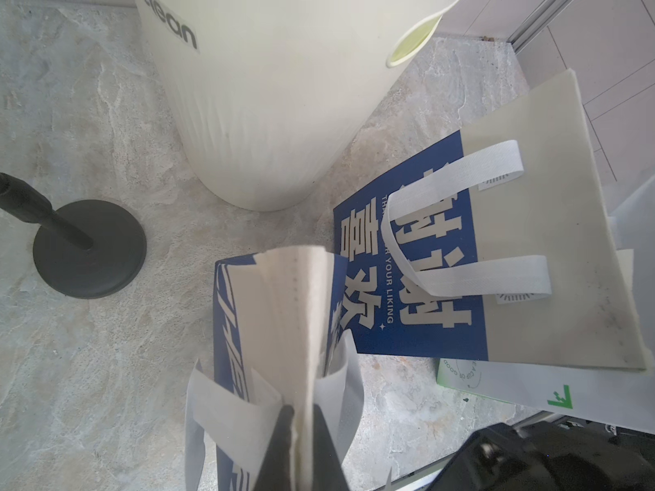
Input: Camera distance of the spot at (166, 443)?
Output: The spot at (166, 443) sits 11.1 inches from the camera.
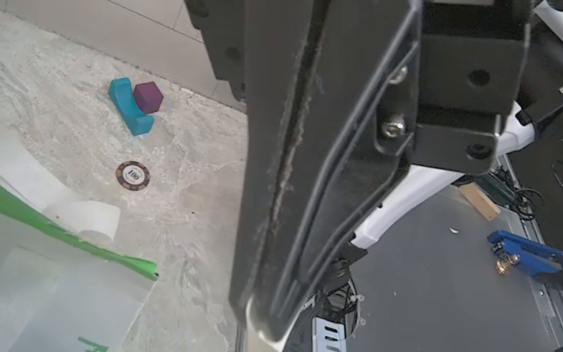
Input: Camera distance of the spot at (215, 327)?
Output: The spot at (215, 327) sits 21.0 inches from the camera.
